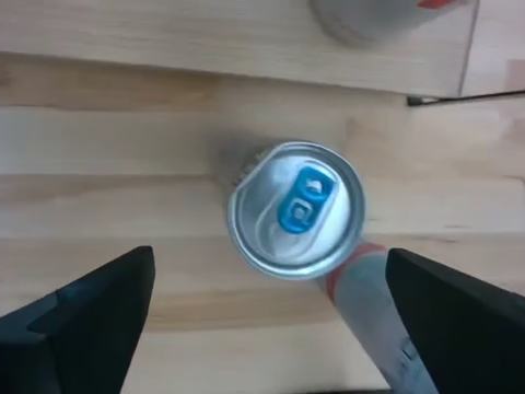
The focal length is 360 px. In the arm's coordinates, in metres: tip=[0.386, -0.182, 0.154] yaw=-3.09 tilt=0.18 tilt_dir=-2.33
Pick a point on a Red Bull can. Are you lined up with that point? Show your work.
Red Bull can: pixel (296, 208)
Going straight down, the gripper lands at: (259, 238)
Gap right in the picture: about 0.015 m
Gap up in the picture: about 0.011 m
Picture right, in the arm's axes = (cos(yaw), sin(yaw)) = (cos(-3.09), sin(-3.09)) = (-0.999, -0.052)
Picture up, in the arm's axes = (-sin(yaw), cos(yaw)) = (0.052, -0.999)
Move = gap right * picture right + gap up * picture up = 0.015 * (-0.999, -0.052) + 0.011 * (0.052, -0.999) = (-0.014, -0.012) m
Goal = tip + move = (0.386, -0.182) + (-0.014, -0.012) = (0.372, -0.194) m
Length of the move = sqrt((-0.014)^2 + (-0.012)^2) = 0.018 m
Lined up (within 0.02 m)? 0.018 < 0.02, so yes
